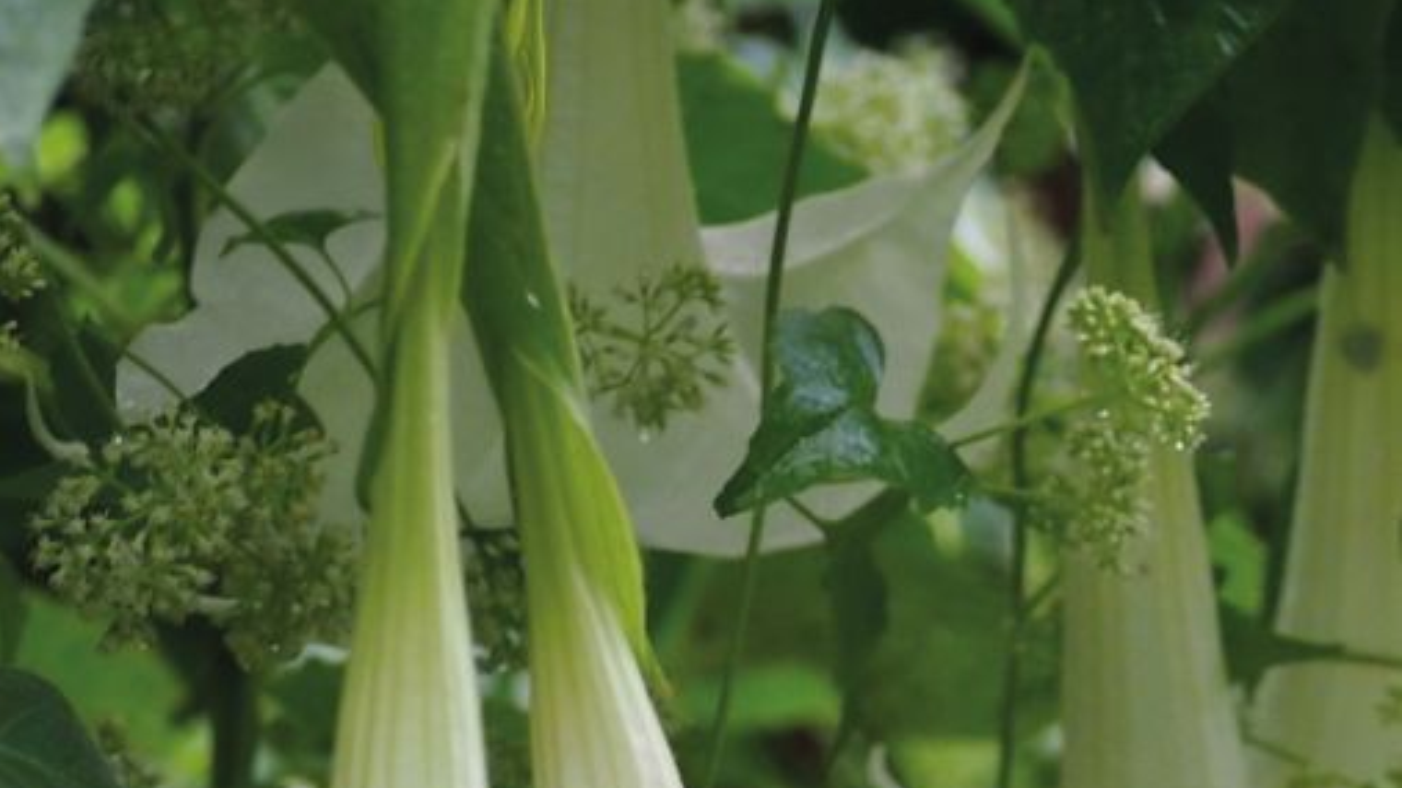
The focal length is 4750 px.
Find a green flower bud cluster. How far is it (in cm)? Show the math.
Position in the image: (203, 535)
Endpoints: (34, 518), (352, 548)
Apparent span = √((352 − 34)² + (548 − 518)²) = 319 px
Actual span ≈ 6.1 cm
Depth = focal length × actual span / apparent span = 4750 × 6.1 / 319 = 90.8 cm
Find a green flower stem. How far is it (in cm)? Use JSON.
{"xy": [1016, 629], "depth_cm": 108.7}
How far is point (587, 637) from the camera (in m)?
0.793
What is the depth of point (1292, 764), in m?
1.099
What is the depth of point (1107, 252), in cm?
103.0
